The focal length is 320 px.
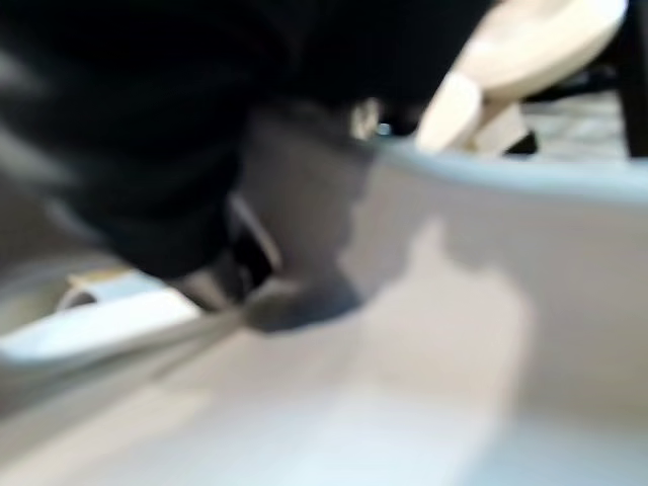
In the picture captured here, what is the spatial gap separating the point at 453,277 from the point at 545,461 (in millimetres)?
47

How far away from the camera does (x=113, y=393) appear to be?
4.42 inches

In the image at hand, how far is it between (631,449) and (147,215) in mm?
114

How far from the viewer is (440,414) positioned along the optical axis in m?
0.086

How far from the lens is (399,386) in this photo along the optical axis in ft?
0.308

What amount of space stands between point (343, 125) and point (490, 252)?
0.054 m

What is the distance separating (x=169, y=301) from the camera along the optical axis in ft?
0.420

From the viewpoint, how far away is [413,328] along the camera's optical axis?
0.100 m

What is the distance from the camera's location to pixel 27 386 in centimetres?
11.8

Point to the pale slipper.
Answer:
(436,334)

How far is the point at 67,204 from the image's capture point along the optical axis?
5.8 centimetres

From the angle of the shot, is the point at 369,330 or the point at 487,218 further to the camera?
the point at 369,330

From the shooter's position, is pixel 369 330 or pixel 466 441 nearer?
pixel 466 441

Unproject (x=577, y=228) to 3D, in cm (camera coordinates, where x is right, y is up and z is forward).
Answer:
(6.5, 0.7, 7.8)

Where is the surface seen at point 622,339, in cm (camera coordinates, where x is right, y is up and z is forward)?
(7.4, -1.9, 7.5)

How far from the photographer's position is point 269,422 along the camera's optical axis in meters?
0.094

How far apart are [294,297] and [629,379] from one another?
0.093 m
